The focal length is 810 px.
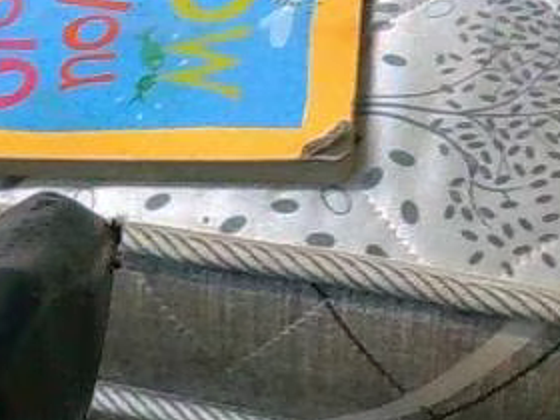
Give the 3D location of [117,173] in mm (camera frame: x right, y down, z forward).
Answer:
(-54, -12, 272)

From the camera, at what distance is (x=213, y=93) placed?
0.279 meters

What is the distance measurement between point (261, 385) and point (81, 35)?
0.144 meters

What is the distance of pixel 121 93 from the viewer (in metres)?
0.285

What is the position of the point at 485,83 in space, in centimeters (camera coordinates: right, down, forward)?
(6.9, -4.3, 27.5)

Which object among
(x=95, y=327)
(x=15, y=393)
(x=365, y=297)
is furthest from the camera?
(x=365, y=297)

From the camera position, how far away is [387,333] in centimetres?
24.4

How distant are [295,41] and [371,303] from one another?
10.0cm

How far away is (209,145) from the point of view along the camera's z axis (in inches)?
10.46

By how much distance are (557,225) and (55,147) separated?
0.535 ft

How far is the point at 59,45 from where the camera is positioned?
0.991 ft

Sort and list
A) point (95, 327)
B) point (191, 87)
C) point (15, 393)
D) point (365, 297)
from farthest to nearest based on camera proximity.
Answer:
point (191, 87), point (365, 297), point (95, 327), point (15, 393)

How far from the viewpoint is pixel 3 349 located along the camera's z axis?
0.066 meters

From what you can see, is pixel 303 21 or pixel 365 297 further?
pixel 303 21

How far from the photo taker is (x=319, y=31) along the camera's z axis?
28.9 centimetres

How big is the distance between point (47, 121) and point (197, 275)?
3.08 inches

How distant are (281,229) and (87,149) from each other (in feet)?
0.234

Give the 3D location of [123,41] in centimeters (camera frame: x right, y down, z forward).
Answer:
(-5.7, -6.2, 29.9)

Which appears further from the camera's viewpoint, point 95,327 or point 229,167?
point 229,167

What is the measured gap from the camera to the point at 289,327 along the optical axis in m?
0.253

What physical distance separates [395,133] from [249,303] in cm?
7.3

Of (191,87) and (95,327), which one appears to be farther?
(191,87)

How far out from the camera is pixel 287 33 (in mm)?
291
